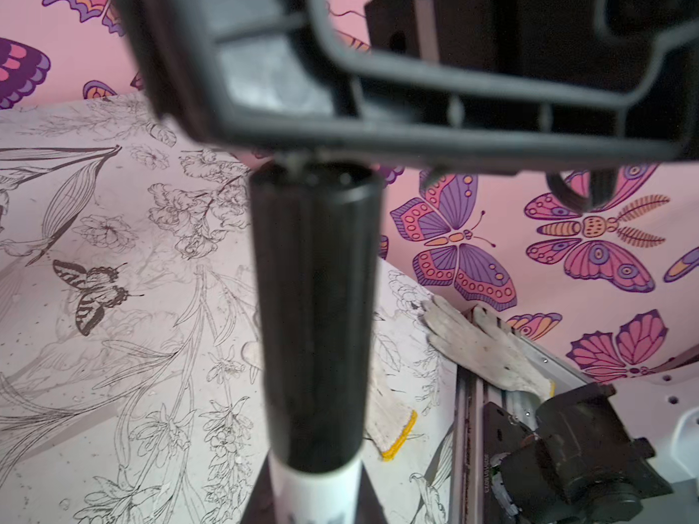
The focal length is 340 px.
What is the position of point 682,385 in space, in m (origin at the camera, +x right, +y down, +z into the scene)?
(0.254, 0.089, 0.290)

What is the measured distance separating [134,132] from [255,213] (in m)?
0.611

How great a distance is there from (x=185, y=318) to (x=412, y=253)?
426mm

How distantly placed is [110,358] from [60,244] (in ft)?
0.464

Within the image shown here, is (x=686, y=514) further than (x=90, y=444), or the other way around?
(x=686, y=514)

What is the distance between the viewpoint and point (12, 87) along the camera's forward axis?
0.416m

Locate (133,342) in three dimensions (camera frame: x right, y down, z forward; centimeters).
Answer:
(-20.4, 7.1, 29.5)

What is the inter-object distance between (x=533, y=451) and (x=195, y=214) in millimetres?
476

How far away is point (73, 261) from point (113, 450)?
0.190m

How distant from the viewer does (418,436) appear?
1.276 feet

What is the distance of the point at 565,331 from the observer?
2.085 ft

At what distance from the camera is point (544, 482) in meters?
0.334

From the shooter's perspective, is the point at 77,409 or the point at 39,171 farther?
the point at 39,171

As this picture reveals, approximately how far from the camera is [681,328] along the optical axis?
0.581 meters

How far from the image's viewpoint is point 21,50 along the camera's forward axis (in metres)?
0.408

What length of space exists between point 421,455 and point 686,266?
0.473m

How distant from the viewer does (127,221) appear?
15.19 inches

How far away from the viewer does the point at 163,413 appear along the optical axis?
0.884ft

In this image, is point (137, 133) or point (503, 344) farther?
point (503, 344)

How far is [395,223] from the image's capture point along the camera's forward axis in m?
0.631

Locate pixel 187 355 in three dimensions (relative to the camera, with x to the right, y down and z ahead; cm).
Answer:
(-16.1, 8.6, 31.4)

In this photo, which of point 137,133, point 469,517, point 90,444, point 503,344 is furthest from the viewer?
point 503,344

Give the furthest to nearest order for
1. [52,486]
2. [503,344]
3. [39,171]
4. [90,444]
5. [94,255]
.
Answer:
1. [503,344]
2. [39,171]
3. [94,255]
4. [90,444]
5. [52,486]
